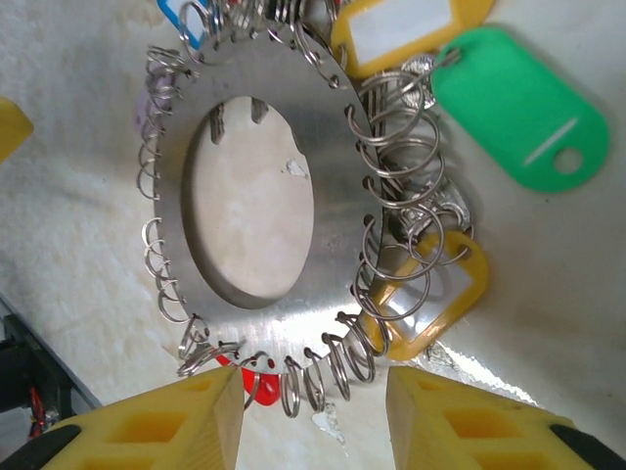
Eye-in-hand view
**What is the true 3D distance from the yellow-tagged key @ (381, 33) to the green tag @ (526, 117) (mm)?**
Around 49mm

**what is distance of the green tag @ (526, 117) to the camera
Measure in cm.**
Around 9.2cm

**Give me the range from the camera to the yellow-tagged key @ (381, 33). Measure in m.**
Around 0.114m

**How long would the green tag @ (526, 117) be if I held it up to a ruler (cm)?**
Around 4.8cm

